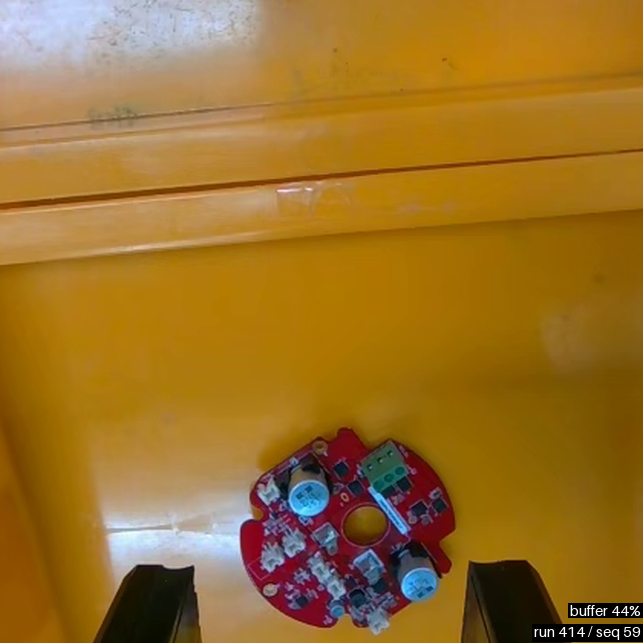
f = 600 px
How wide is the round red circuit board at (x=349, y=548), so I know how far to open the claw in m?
It measures about 0.091 m.
